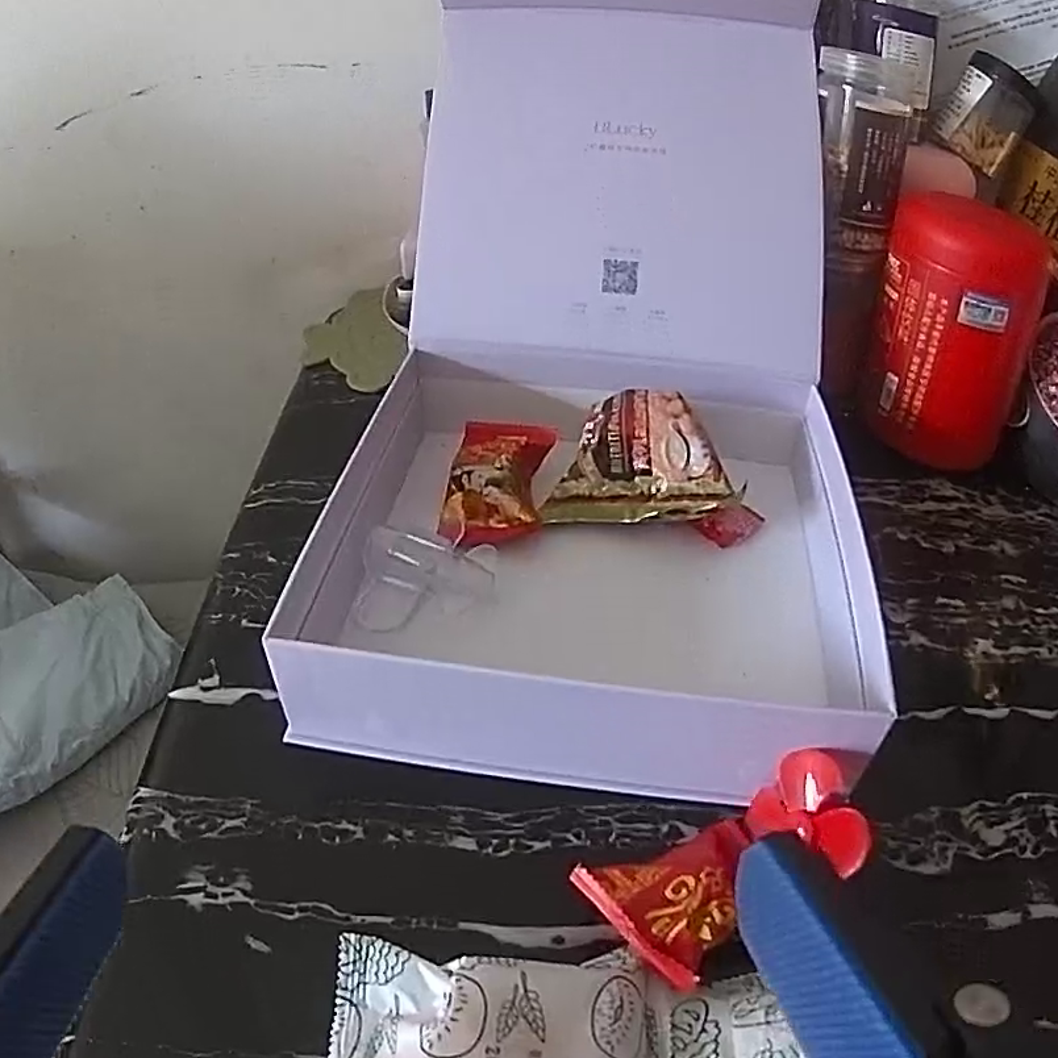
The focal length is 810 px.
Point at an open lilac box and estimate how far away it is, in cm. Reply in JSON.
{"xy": [841, 536], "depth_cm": 32.6}
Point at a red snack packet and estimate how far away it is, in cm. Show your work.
Location: (488, 473)
Edge pixels: (448, 477), (532, 492)
Apparent span = sqrt((532 - 448)^2 + (492 - 477)^2) = 85 px
Physical span: about 4.3 cm
Depth = focal length * physical span / apparent span = 810 * 4.3 / 85 = 41.0 cm
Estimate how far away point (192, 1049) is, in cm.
23.1
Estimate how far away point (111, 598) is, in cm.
72.1
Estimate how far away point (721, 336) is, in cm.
39.5
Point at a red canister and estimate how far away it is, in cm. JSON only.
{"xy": [956, 323], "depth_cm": 35.7}
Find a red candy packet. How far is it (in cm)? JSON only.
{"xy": [659, 896], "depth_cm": 23.4}
